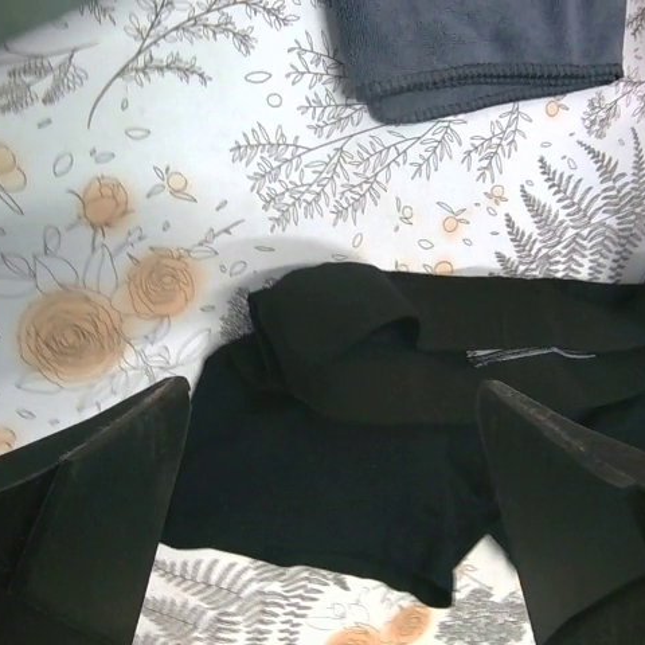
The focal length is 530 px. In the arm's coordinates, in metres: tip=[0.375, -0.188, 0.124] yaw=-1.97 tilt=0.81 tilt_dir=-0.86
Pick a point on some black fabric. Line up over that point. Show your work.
Black fabric: pixel (335, 450)
Where the gripper would land: (261, 345)
Offset right in the image ≈ 0.046 m
Offset up in the image ≈ -0.063 m
Image right, in the arm's axes = (cos(yaw), sin(yaw)) = (cos(-1.97), sin(-1.97)) = (-0.389, -0.921)
Image up, in the arm's axes = (-sin(yaw), cos(yaw)) = (0.921, -0.389)
Move = offset right × image right + offset up × image up = 0.046 × (-0.389, -0.921) + (-0.063) × (0.921, -0.389) = (-0.076, -0.018) m
Target = tip + move = (0.375, -0.188) + (-0.076, -0.018) = (0.299, -0.206) m
Length of the move = √((-0.076)² + (-0.018)²) = 0.078 m
Lined up to begin with (within 0.02 m)? 0.078 ≥ 0.02, so no
